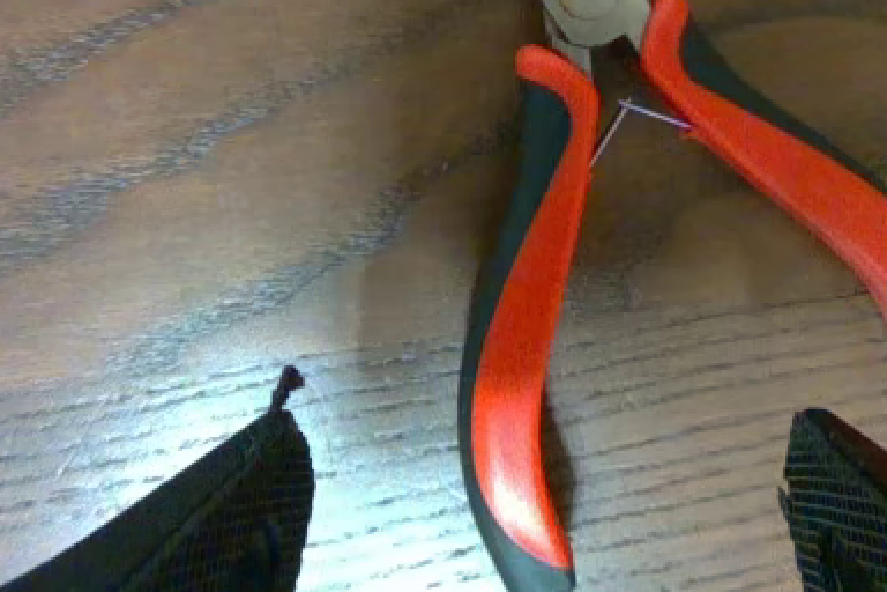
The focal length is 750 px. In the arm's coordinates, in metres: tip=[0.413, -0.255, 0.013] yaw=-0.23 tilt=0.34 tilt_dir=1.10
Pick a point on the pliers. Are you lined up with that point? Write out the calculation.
Pliers: at (835, 197)
Where the gripper would land: (536, 443)
Error right in the picture ≈ 0.040 m
Error up in the picture ≈ 0.034 m
Picture right, in the arm's axes = (cos(yaw), sin(yaw)) = (cos(-0.23), sin(-0.23)) = (0.974, -0.228)
Picture up, in the arm's axes = (-sin(yaw), cos(yaw)) = (0.228, 0.974)
Move = error right · picture right + error up · picture up = 0.040 · (0.974, -0.228) + 0.034 · (0.228, 0.974) = (0.047, 0.024) m
New position = tip + move = (0.413, -0.255) + (0.047, 0.024) = (0.460, -0.231) m
Distance to move = √(0.047² + 0.024²) = 0.053 m
Lined up (within 0.02 m)? 0.053 ≥ 0.02, so no
